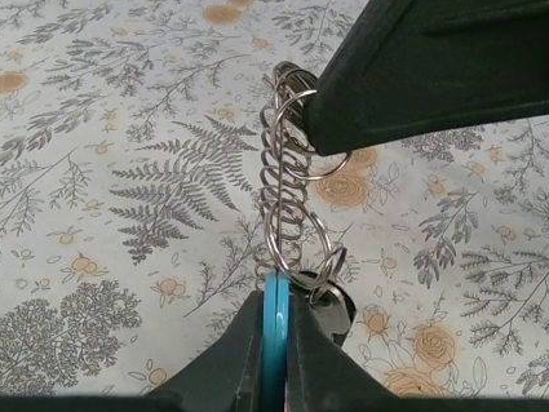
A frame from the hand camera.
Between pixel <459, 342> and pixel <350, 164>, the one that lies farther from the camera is pixel <350, 164>.
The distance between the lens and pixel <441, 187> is 396 millimetres.
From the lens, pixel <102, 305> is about 307 millimetres away.
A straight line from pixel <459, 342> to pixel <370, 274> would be 71 millimetres long.
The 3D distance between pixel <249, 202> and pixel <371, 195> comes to 93 millimetres.
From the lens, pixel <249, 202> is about 372 millimetres away.
